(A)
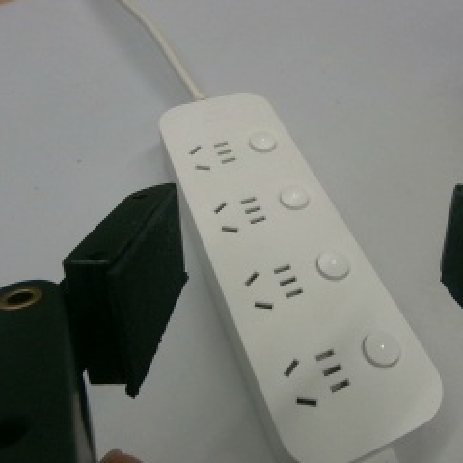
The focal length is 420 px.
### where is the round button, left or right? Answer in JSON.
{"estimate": "right"}

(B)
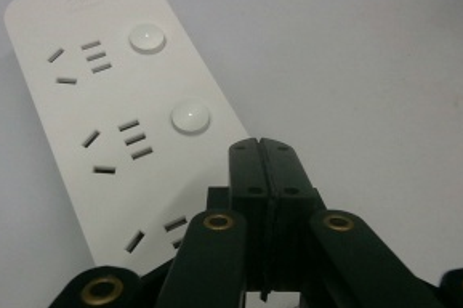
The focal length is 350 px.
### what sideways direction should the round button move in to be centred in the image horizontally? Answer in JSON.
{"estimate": "right"}

